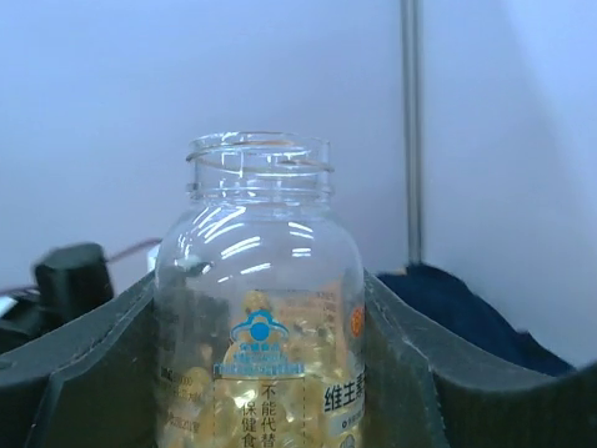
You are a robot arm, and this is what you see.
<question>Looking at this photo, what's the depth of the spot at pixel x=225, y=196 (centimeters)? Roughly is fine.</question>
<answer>~11 cm</answer>
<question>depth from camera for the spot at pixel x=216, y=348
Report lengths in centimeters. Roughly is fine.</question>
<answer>~10 cm</answer>
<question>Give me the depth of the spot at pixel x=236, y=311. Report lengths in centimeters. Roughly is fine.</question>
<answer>~10 cm</answer>
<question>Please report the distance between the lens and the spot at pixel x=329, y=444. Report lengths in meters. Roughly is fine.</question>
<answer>~0.10 m</answer>
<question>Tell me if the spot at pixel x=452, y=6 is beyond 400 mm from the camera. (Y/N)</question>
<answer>Y</answer>
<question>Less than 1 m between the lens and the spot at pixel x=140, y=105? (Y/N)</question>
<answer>Y</answer>
